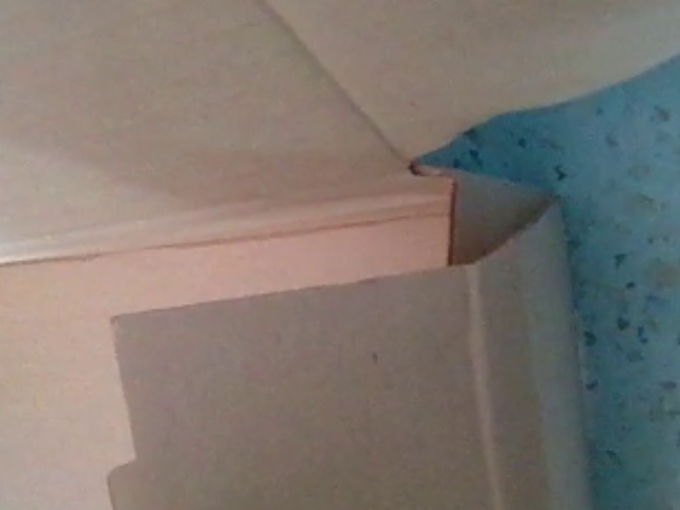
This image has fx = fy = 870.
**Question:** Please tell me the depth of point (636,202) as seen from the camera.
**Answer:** about 4.8 inches

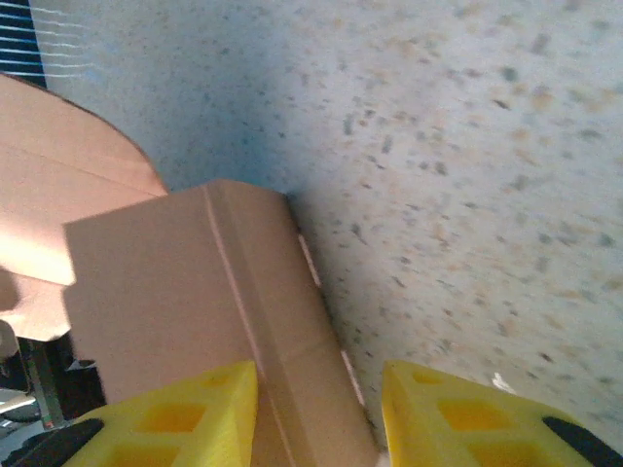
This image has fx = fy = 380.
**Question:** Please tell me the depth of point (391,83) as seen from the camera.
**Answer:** about 3.9 inches

